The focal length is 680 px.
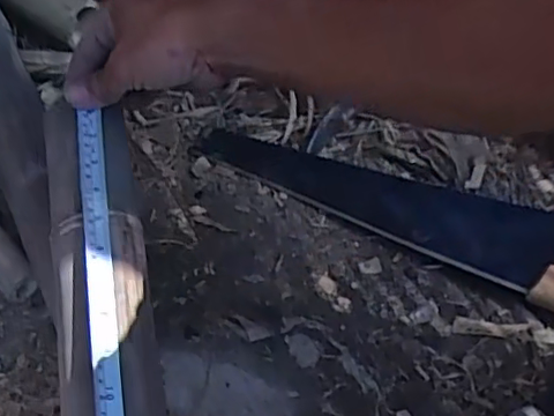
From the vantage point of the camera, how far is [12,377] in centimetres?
52.7

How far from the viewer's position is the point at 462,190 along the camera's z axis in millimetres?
747

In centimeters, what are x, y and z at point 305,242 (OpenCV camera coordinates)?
(2.6, 3.5, 67.7)

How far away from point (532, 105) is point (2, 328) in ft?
1.422

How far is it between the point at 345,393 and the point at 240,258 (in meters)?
0.168

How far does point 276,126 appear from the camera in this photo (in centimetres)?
77.6

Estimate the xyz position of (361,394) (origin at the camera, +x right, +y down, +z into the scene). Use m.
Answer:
(0.069, 0.155, 0.561)

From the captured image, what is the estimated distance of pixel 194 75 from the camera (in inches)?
18.83

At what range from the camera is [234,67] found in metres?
0.470

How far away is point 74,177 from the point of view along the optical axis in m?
0.468

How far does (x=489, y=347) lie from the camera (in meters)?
0.631

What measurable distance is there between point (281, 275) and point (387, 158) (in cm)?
20.3

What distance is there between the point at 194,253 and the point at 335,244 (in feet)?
0.462

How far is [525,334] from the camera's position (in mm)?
652

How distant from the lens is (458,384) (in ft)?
1.946

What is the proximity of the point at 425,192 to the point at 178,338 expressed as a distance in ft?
1.034

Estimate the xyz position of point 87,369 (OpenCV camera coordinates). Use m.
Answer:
(-0.109, 0.092, 0.373)
